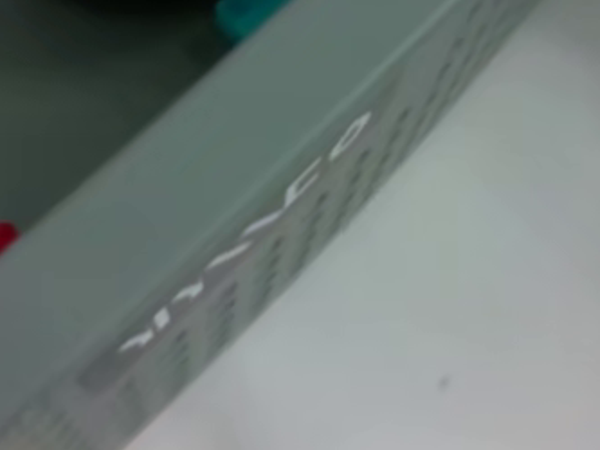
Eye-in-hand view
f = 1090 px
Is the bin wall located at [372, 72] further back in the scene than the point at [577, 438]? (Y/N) N
